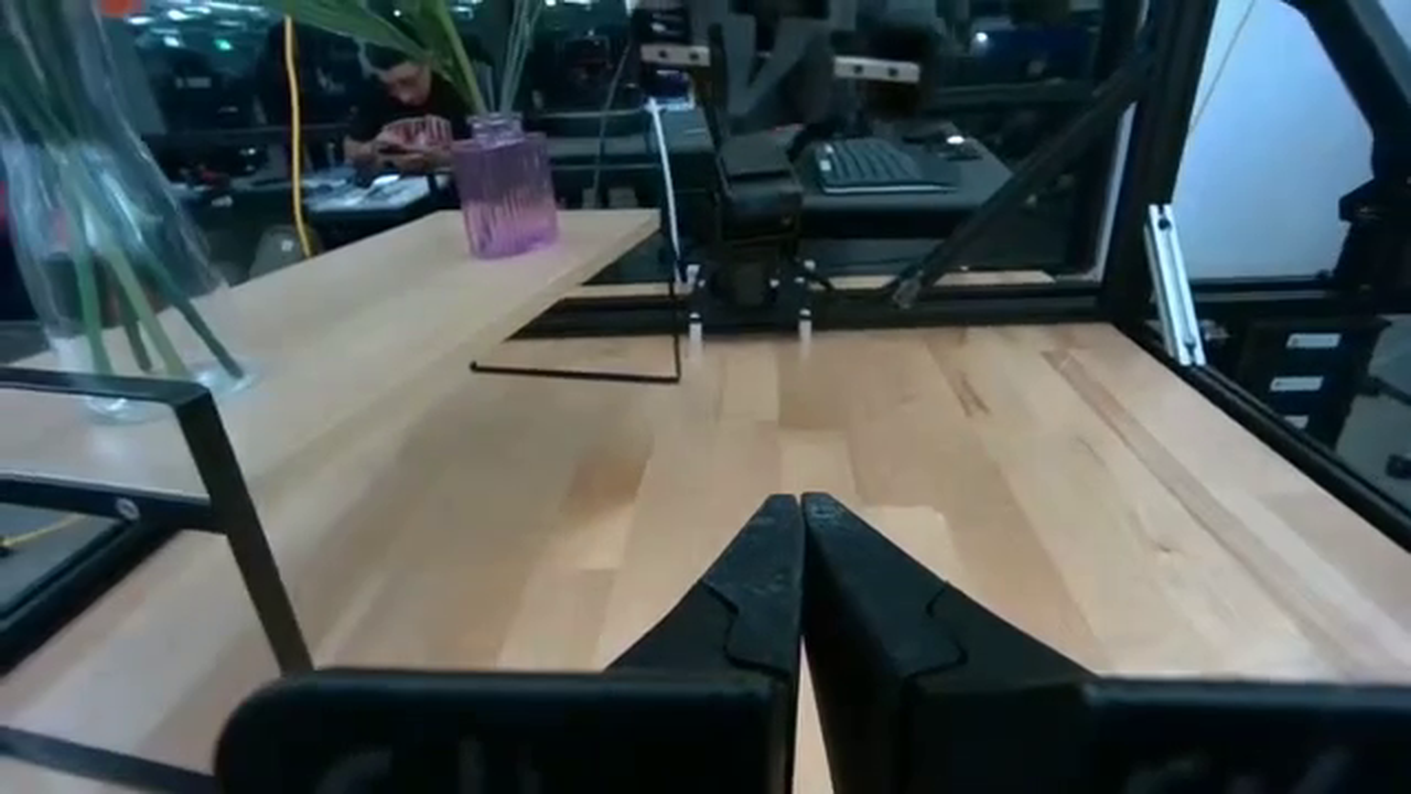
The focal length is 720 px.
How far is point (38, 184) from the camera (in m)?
0.224
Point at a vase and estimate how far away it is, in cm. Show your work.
Pixel: (501, 157)
Edge pixels: (494, 116), (515, 253)
Size in the image = √((515 − 494)² + (253 − 116)²) = 139 px
Physical size ≈ 8.3 cm
Distance = focal length × physical size / size in the image = 720 × 8.3 / 139 = 43.0 cm
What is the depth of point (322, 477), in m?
0.501
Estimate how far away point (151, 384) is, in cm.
19.6
